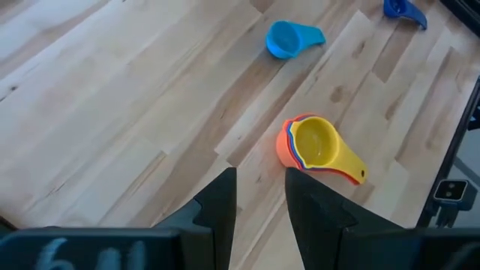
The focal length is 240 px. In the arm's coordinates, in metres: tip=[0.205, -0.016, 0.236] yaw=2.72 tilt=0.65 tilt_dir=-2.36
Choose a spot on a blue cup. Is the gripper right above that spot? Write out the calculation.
Blue cup: pixel (292, 37)
Spot straight below the gripper: (201, 193)
Gap right in the picture ≈ 0.141 m
Gap up in the picture ≈ 0.263 m
Picture right, in the arm's axes = (cos(yaw), sin(yaw)) = (cos(2.72), sin(2.72)) = (-0.912, 0.409)
Picture up, in the arm's axes = (-sin(yaw), cos(yaw)) = (-0.409, -0.912)
Move = gap right × picture right + gap up × picture up = 0.141 × (-0.912, 0.409) + 0.263 × (-0.409, -0.912) = (-0.236, -0.182) m
New position = tip + move = (0.205, -0.016) + (-0.236, -0.182) = (-0.031, -0.198) m
Distance to move = √((-0.236)² + (-0.182)²) = 0.298 m
Lined up (within 0.02 m)? 0.298 ≥ 0.02, so no
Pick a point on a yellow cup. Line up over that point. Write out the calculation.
Yellow cup: pixel (324, 154)
Spot straight below the gripper: (201, 193)
Gap right in the picture ≈ 0.170 m
Gap up in the picture ≈ 0.056 m
Picture right, in the arm's axes = (cos(yaw), sin(yaw)) = (cos(2.72), sin(2.72)) = (-0.912, 0.409)
Picture up, in the arm's axes = (-sin(yaw), cos(yaw)) = (-0.409, -0.912)
Move = gap right × picture right + gap up × picture up = 0.170 × (-0.912, 0.409) + 0.056 × (-0.409, -0.912) = (-0.178, 0.018) m
New position = tip + move = (0.205, -0.016) + (-0.178, 0.018) = (0.027, 0.002) m
Distance to move = √((-0.178)² + 0.018²) = 0.179 m
Lined up to begin with (within 0.02 m)? 0.179 ≥ 0.02, so no
